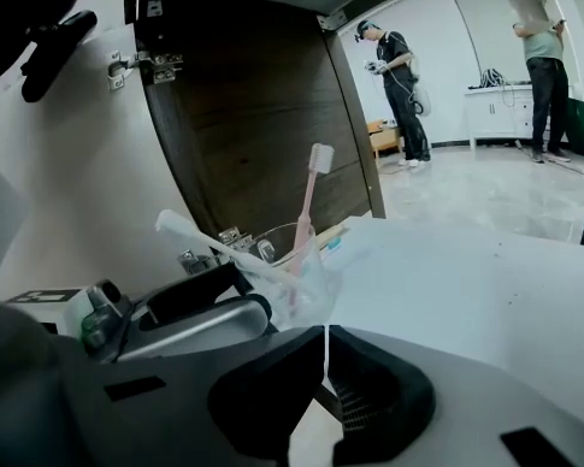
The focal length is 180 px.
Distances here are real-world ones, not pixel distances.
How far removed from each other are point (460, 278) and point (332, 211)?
10.67 inches

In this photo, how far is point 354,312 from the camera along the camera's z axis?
7.01 inches

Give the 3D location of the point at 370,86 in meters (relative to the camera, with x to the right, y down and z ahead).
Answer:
(1.404, -2.932, 2.774)

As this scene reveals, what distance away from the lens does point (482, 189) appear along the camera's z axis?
0.668 metres

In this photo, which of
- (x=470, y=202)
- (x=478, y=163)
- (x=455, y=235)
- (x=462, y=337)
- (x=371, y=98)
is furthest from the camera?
(x=371, y=98)

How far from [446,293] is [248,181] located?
0.300 metres

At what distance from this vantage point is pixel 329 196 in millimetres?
369

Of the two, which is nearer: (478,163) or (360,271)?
(360,271)

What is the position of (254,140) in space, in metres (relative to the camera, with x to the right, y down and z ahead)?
(-0.062, -0.146, 0.273)

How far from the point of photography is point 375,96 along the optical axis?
9.260ft

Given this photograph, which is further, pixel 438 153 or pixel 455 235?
pixel 438 153

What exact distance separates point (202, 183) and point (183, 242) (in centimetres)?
8.4

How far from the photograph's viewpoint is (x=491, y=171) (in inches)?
32.61

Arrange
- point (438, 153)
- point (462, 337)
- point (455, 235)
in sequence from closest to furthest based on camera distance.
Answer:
point (462, 337), point (455, 235), point (438, 153)

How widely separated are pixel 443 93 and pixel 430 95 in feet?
0.762

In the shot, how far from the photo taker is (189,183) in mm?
234

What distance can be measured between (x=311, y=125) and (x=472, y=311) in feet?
1.246

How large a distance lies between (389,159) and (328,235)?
2.573 meters

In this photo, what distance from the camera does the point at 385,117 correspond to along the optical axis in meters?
2.876

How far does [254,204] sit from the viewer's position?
11.32 inches

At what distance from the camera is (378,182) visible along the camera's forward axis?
454 millimetres

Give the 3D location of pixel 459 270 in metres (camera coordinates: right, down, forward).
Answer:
(0.191, 0.043, 0.153)

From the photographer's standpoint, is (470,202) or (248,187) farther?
(470,202)
